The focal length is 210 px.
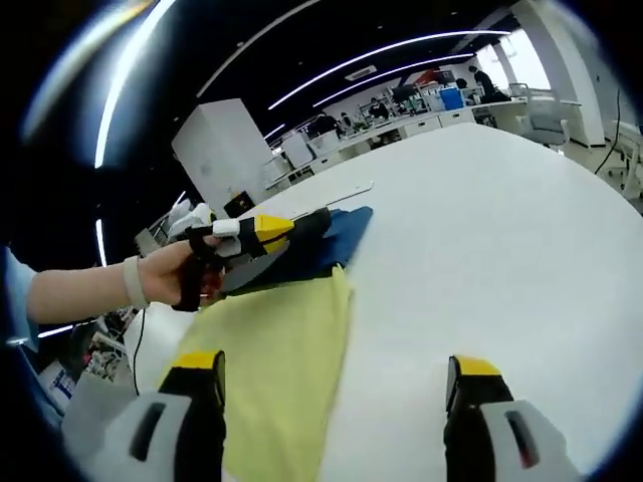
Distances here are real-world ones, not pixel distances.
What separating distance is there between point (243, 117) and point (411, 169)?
11.291ft

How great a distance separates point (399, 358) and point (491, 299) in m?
0.077

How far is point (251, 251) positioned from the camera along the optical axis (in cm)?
24.4

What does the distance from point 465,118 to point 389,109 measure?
3946mm

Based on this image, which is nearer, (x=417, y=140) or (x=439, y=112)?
(x=417, y=140)

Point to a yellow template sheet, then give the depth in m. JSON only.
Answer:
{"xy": [271, 351], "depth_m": 0.180}

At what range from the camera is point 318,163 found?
2.256 metres

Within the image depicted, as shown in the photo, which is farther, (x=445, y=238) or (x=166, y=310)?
(x=166, y=310)

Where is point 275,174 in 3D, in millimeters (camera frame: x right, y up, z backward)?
(-734, 1065, -2528)

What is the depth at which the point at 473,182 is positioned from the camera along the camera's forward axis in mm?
248

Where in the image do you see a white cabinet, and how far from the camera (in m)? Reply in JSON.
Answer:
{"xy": [216, 136], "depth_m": 2.242}

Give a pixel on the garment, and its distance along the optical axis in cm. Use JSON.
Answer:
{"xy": [337, 236], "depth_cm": 30.1}

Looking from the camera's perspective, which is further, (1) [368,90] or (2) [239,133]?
(1) [368,90]

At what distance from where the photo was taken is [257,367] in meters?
0.171

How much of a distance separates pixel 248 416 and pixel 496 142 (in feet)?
2.093

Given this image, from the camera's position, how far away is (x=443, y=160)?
377mm

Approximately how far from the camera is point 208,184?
8.905 ft

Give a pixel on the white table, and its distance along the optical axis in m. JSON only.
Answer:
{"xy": [502, 241], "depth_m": 0.146}

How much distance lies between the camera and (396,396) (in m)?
0.102

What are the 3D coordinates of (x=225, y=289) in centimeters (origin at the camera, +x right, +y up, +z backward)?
(-19.2, -6.0, -34.3)

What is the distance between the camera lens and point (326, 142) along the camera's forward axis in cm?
215.3
